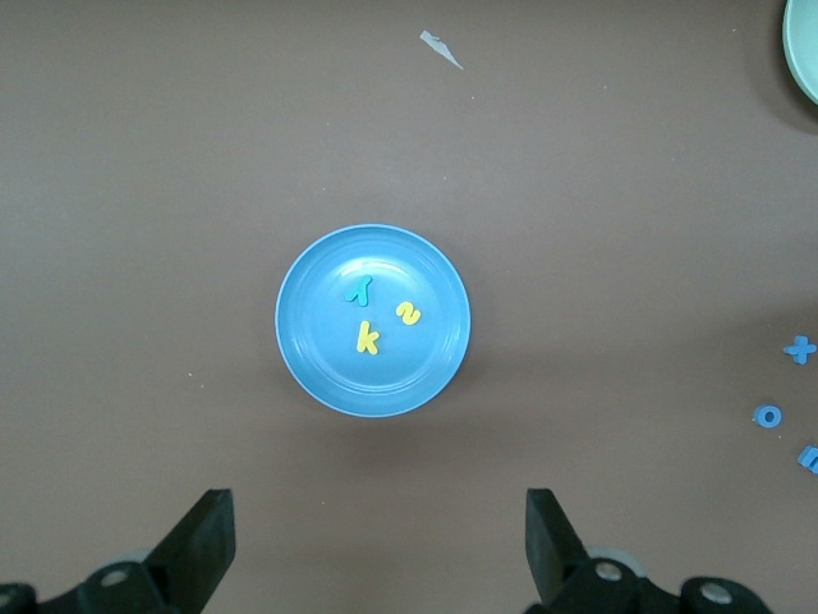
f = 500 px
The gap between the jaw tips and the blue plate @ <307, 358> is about 37 cm.
